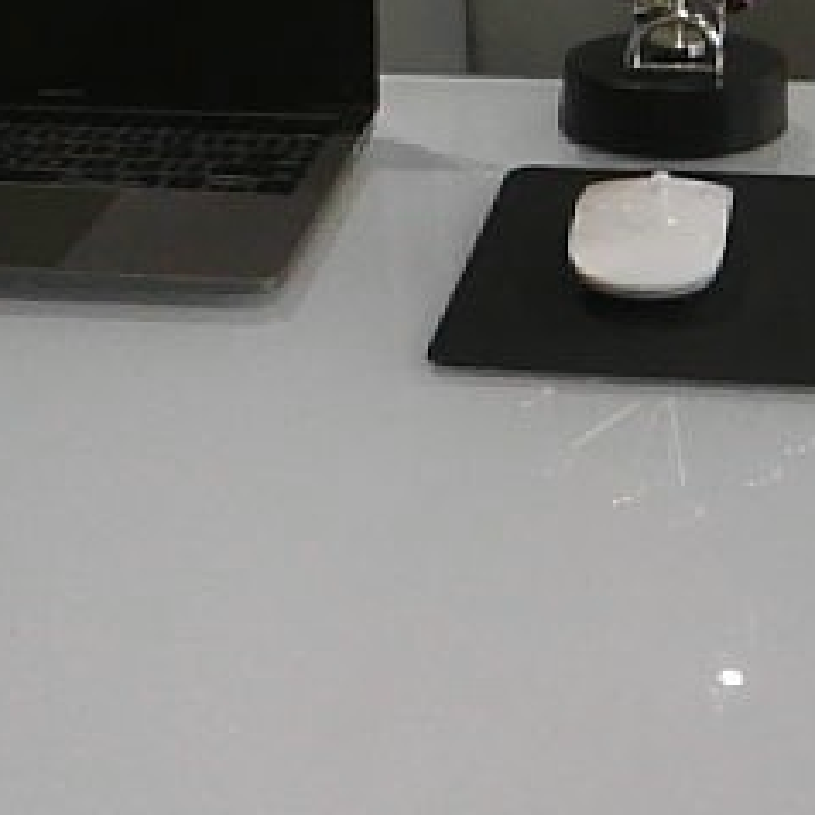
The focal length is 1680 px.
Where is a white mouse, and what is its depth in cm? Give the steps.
Location: (652, 227)
Endpoints: (570, 234), (724, 234)
Size in the image = 724 − 570 = 154 px
Real size ≈ 5.6 cm
Distance = focal length × real size ÷ size in the image = 1680 × 5.6 ÷ 154 = 61.1 cm
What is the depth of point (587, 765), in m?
0.392
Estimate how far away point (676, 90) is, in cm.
74.8
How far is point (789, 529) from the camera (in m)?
0.484
